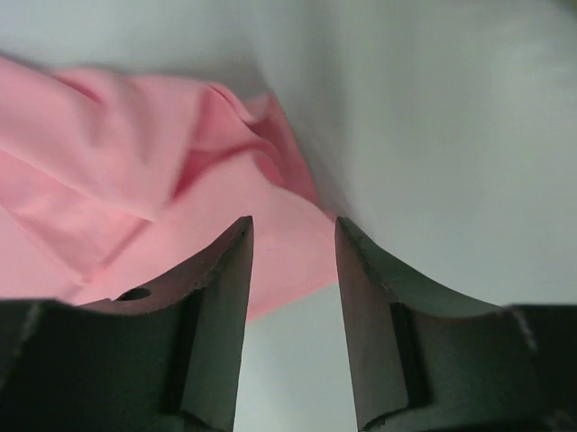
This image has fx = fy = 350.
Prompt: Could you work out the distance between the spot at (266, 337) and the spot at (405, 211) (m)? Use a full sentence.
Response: As the crow flies, the spot at (266, 337) to the spot at (405, 211) is 0.127 metres.

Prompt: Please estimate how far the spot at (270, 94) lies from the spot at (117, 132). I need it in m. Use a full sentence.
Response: In the real scene, the spot at (270, 94) and the spot at (117, 132) are separated by 0.094 metres, point to point.

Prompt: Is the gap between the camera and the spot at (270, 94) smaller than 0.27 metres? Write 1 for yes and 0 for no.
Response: 1

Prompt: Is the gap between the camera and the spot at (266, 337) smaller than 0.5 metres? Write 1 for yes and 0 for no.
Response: 1

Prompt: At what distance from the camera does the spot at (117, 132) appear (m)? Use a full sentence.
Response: The spot at (117, 132) has a depth from the camera of 0.208 metres.

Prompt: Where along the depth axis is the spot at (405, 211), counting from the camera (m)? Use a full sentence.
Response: The distance between the lens and the spot at (405, 211) is 0.209 metres.

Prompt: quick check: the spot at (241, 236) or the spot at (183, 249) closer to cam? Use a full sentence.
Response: From the camera's viewpoint, the closer of the spot at (241, 236) and the spot at (183, 249) is the spot at (241, 236).

